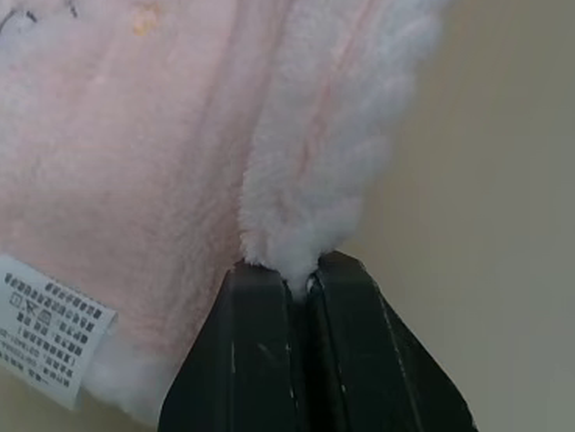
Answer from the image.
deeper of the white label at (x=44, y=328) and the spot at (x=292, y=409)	white label at (x=44, y=328)
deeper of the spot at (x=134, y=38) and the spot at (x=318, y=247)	spot at (x=134, y=38)
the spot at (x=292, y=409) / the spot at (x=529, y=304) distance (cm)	5
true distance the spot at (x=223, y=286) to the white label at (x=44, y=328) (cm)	4
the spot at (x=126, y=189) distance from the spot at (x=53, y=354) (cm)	3
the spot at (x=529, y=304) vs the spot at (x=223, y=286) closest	spot at (x=223, y=286)
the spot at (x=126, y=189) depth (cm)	11
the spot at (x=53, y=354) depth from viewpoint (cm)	10
